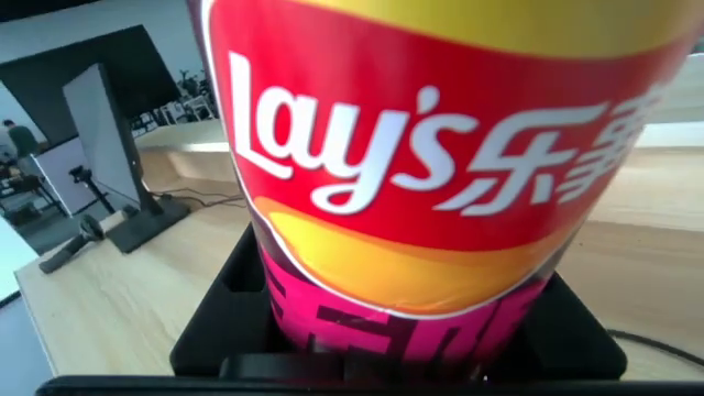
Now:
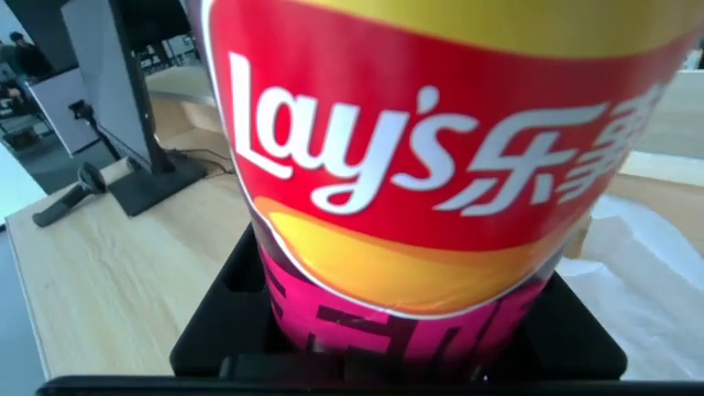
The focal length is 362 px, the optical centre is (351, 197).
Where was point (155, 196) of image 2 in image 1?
[146, 234]
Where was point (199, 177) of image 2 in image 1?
[184, 215]
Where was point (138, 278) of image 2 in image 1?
[131, 298]
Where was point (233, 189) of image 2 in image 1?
[214, 220]
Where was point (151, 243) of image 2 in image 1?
[143, 271]
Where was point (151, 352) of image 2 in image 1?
[142, 347]
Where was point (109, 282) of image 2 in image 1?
[107, 304]
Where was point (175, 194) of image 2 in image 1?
[164, 231]
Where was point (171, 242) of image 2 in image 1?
[159, 268]
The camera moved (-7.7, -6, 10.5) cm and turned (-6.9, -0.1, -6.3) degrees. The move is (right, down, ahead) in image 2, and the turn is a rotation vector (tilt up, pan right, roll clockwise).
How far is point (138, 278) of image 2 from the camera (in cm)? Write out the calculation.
Same point in image 1: (131, 298)
Lens distortion: small
With the camera's turn undone = (131, 298) rotated by (6.9, 0.1, 6.3) degrees = (129, 228)
Parallax in y = 228 − 278 = -50 px
Pixels from centre = 228 − 197 = 31 px
Depth = (focal length × move down − pixels from centre × move ahead) / parallax = (362 × (-6) − 31 × 10.5) / (-50) = (-2172 − 325.5) / (-50) = -2497.5 / (-50) = 50.0 cm
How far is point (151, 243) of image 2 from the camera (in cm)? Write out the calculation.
Same point in image 1: (143, 271)
Lens distortion: small
With the camera's turn undone = (143, 271) rotated by (6.9, 0.1, 6.3) degrees = (142, 204)
Parallax in y = 204 − 243 = -39 px
Pixels from centre = 204 − 197 = 7 px
Depth = (focal length × move down − pixels from centre × move ahead) / parallax = (362 × (-6) − 7 × 10.5) / (-39) = (-2172 − 73.5) / (-39) = -2245.5 / (-39) = 57.6 cm
